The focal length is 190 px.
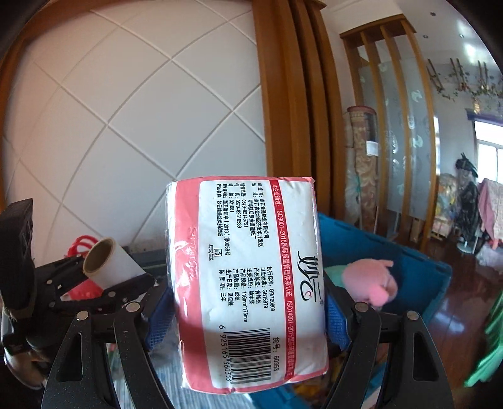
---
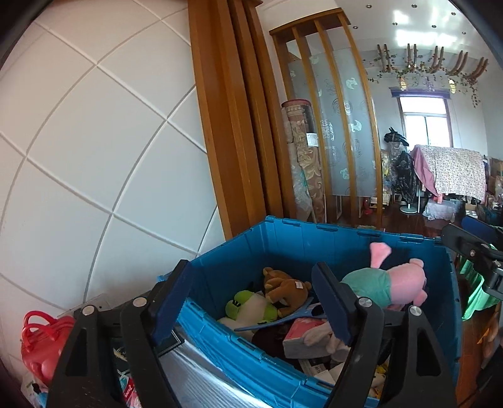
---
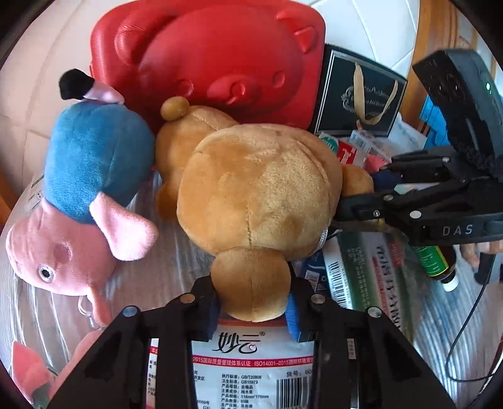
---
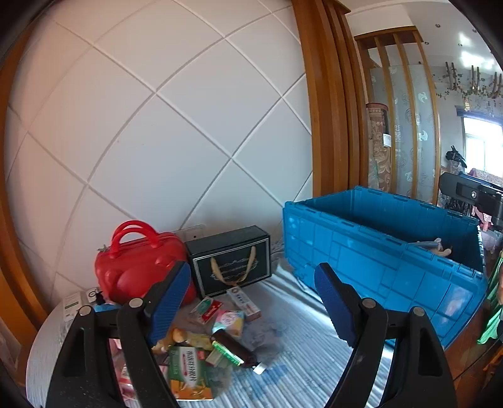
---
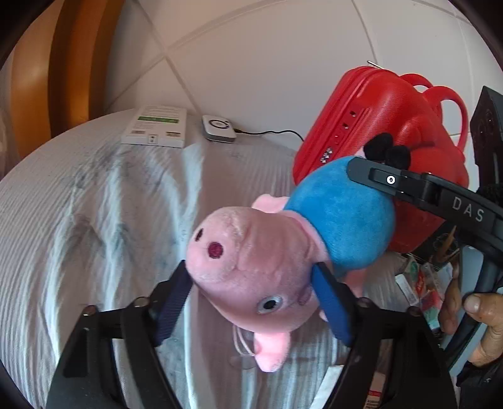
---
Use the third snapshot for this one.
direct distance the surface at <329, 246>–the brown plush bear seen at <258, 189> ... 6.8 cm
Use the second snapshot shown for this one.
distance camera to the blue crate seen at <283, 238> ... 59.0 cm
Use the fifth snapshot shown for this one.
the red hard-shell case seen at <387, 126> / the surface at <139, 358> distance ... 23.1 cm
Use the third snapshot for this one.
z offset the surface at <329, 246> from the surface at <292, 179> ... 3.2 cm
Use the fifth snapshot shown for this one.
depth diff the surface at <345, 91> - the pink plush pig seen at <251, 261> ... 8.3 cm
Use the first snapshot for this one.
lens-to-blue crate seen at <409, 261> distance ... 30.4 cm
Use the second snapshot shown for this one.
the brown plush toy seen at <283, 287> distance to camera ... 47.2 cm
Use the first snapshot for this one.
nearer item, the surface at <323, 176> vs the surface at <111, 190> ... The surface at <111, 190>
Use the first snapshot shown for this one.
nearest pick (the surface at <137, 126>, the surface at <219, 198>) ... The surface at <219, 198>
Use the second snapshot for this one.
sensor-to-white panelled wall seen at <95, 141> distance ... 46.0 cm
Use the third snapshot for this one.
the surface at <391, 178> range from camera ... 12.7 cm
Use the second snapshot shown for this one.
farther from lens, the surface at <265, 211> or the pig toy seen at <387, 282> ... The surface at <265, 211>
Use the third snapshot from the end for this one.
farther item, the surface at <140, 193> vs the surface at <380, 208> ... The surface at <140, 193>
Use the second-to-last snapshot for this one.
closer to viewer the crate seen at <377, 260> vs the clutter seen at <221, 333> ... The crate
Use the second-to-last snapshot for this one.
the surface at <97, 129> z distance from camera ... 47.4 cm
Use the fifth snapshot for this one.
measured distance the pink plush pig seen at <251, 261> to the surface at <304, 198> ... 5.9 cm
